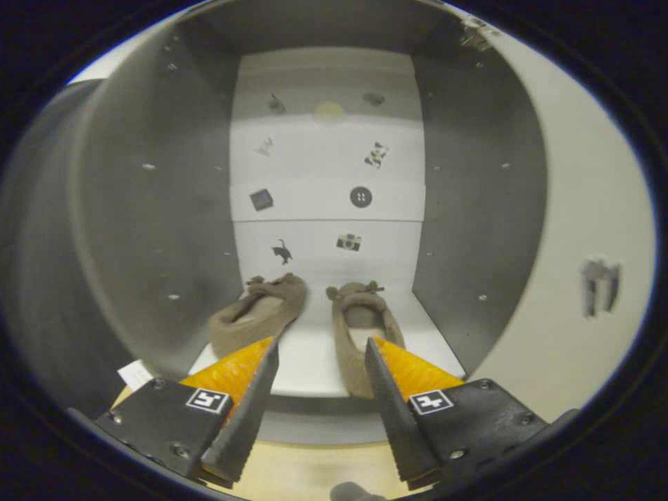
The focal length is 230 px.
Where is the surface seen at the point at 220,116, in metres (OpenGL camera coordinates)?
(-0.181, 0.258, -0.279)

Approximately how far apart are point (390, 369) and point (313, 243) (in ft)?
1.038

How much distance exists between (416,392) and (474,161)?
0.269 metres

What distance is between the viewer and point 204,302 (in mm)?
270

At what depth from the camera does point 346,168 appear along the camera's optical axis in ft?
1.190

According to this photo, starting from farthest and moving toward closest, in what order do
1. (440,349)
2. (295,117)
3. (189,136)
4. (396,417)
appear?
(295,117) → (440,349) → (189,136) → (396,417)

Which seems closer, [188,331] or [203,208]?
[188,331]

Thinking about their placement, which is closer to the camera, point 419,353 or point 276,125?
point 419,353

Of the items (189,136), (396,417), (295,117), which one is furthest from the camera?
(295,117)

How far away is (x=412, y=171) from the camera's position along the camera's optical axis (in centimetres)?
36.6

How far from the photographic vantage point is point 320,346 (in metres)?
0.276

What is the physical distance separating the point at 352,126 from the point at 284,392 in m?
0.453

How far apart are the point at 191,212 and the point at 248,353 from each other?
22.0cm

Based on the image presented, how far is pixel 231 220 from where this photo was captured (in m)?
0.373

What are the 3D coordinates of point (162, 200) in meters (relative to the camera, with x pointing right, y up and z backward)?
(-0.178, 0.063, -0.184)

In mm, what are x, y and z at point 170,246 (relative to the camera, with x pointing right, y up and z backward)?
(-177, 7, -202)

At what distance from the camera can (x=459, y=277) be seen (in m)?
0.266

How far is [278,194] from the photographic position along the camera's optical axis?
37.0cm

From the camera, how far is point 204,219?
278 mm

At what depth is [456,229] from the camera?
27.6 cm

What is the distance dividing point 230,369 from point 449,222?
0.321 metres

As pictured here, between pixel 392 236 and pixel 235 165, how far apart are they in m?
0.314

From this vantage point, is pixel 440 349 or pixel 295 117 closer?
pixel 440 349
